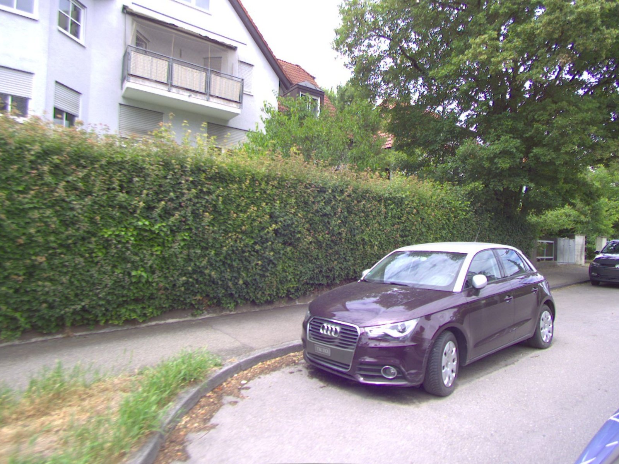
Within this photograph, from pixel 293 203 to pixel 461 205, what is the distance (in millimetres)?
5879

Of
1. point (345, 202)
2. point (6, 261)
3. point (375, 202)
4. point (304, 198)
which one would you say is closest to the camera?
point (6, 261)

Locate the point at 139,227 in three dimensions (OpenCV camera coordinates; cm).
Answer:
(-229, -5, 520)

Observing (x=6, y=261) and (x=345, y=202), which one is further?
(x=345, y=202)

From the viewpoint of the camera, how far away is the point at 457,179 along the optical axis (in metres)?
12.6

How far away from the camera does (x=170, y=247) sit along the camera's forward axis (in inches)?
215

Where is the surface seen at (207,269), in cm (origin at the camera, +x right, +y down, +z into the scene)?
(-152, 54, 577)

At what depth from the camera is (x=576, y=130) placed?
9.99 meters

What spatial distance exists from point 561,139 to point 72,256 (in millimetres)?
10795

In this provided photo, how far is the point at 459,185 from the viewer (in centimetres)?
1311

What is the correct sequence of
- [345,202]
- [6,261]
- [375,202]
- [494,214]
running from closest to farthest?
[6,261]
[345,202]
[375,202]
[494,214]

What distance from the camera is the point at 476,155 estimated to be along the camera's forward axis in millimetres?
11149

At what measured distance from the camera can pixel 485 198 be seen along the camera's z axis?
11.1 metres

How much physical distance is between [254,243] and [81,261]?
2466 mm

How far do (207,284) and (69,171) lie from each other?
2371 mm

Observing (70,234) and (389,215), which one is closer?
(70,234)

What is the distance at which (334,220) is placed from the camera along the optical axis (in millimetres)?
7388

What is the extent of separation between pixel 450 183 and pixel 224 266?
7754 millimetres

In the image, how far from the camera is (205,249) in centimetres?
579

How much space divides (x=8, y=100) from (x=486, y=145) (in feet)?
34.8

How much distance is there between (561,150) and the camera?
9803 mm

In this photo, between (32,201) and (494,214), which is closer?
(32,201)

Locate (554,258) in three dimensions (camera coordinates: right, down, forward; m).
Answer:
(10.37, 1.08, 16.15)
